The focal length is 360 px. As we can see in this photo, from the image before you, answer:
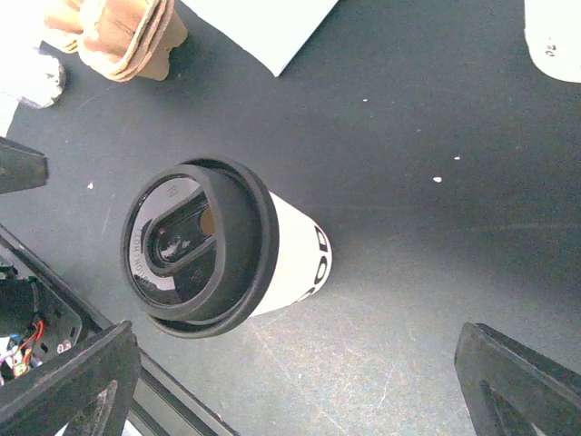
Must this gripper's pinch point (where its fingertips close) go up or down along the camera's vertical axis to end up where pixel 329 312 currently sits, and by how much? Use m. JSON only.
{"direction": "down", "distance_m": 0.031}

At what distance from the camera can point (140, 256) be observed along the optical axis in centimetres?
17.0

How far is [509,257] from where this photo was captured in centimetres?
20.1

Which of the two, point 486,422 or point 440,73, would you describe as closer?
point 486,422

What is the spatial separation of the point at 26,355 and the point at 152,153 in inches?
10.46

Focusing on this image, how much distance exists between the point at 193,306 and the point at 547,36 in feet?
0.70

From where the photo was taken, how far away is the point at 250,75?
316 millimetres

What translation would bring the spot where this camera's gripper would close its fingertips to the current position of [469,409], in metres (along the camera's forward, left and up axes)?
(-0.008, -0.043, -0.014)

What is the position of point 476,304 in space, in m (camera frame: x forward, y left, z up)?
(0.205, -0.110, -0.050)

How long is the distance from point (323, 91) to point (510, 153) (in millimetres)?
139

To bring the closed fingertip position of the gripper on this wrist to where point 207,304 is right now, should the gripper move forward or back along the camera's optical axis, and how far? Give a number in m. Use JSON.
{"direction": "forward", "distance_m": 0.051}

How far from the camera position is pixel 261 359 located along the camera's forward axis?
26.6cm

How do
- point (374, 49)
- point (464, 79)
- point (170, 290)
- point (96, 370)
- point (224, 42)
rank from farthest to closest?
1. point (224, 42)
2. point (374, 49)
3. point (464, 79)
4. point (170, 290)
5. point (96, 370)

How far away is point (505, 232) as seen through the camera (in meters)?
0.20

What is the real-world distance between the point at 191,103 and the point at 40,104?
276mm

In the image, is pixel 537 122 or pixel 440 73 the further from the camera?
pixel 440 73

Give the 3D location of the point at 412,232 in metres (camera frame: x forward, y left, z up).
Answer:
(0.229, -0.081, -0.008)

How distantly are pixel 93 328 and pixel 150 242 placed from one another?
255 mm

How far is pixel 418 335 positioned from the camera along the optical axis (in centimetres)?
21.7

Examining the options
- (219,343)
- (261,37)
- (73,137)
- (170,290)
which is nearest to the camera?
(170,290)

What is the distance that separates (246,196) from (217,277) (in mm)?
38

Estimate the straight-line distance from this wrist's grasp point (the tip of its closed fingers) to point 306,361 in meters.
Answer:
0.17

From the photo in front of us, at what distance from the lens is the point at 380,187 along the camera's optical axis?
0.24 m

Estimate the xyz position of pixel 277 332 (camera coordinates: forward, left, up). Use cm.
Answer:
(26.3, 0.7, -8.4)

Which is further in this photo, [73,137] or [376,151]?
[73,137]

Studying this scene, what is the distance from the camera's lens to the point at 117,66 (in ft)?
1.05

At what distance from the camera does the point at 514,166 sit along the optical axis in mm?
207
